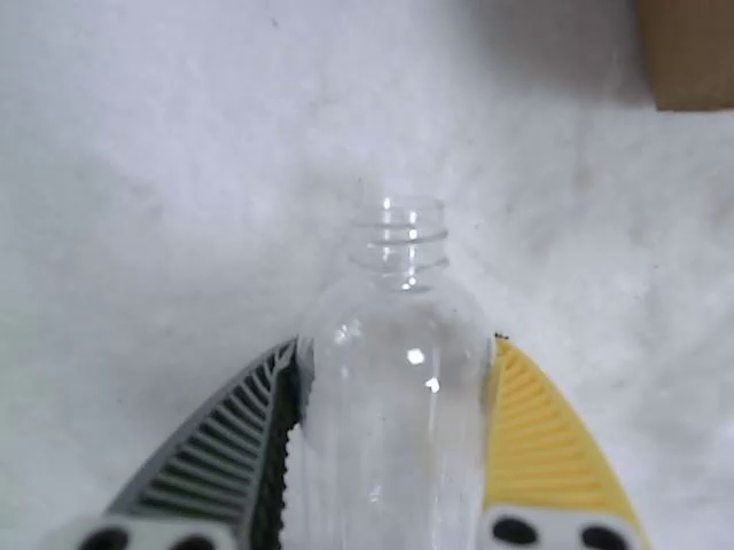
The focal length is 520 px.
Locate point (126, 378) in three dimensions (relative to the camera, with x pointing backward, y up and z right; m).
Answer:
(-0.143, -0.028, -0.067)

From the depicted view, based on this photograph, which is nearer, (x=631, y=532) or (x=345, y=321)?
(x=631, y=532)

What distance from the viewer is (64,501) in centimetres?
15.6

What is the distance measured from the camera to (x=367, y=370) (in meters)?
0.133

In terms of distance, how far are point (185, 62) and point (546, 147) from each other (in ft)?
0.278

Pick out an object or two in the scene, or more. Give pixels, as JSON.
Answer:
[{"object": "clear bottle", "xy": [396, 424]}]

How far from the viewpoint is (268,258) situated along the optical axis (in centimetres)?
13.1

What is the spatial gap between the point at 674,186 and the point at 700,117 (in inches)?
0.60

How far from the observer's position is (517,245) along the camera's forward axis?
0.409 ft

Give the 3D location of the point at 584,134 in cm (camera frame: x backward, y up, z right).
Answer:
(-11.7, 3.2, 4.8)

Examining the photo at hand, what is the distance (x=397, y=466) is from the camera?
0.436ft

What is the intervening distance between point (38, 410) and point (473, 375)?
12.3 centimetres

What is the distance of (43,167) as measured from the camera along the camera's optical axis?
128 mm

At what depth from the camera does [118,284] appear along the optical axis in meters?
0.136

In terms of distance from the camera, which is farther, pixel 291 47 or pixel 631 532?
pixel 291 47

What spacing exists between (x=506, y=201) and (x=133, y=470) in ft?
0.418

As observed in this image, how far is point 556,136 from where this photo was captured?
11.7cm
